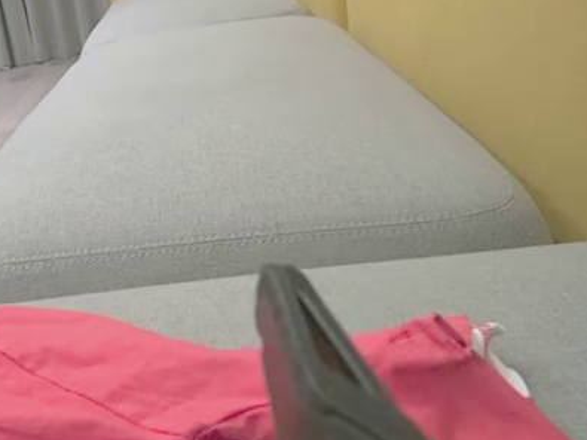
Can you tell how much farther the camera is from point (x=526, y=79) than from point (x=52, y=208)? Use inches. about 5.3 inches
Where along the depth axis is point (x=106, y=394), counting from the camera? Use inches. about 10.2 inches
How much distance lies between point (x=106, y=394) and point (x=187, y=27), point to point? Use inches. about 52.8 inches
